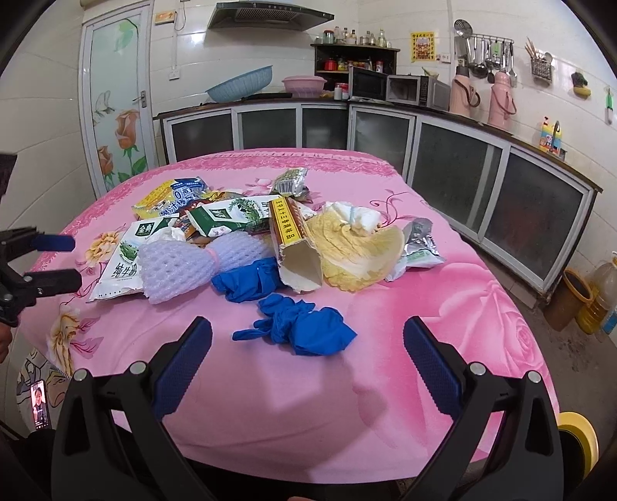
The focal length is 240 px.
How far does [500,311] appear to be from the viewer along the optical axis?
0.19 meters

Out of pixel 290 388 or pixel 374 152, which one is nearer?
pixel 290 388

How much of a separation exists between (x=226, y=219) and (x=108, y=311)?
18.8 cm

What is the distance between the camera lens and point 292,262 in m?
0.20

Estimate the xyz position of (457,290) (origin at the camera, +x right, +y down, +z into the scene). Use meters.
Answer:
(0.169, 0.045, 0.229)

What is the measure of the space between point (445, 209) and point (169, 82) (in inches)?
88.49

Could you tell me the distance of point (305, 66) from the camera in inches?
69.80

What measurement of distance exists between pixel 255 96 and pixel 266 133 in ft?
1.01

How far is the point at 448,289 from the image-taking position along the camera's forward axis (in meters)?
0.23

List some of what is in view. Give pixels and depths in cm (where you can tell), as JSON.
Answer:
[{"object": "cardboard box", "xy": [294, 246], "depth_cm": 19.4}, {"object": "cabbage leaf", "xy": [358, 251], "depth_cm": 29.2}, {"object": "yellow-rimmed bin", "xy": [579, 439]}]

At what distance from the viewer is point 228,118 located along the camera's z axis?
1.29 meters

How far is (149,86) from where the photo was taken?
1246mm

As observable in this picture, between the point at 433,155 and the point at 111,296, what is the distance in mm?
1489

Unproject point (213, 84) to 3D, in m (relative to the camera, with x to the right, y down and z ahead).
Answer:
(-0.793, -1.385, 1.501)

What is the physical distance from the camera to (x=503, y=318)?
7.28 inches

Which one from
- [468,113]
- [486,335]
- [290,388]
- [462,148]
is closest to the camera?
[290,388]

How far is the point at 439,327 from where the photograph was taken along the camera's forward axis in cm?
18.7

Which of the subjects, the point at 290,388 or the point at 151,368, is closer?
the point at 151,368
